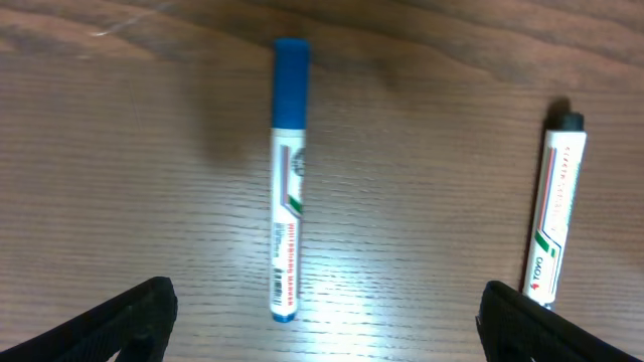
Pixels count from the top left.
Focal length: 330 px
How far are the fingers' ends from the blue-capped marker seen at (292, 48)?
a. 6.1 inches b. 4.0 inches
b. 4.0 inches
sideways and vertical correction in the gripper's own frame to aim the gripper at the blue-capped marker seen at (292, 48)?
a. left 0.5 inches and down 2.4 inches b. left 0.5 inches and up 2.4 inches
b. left 0.5 inches and up 2.4 inches
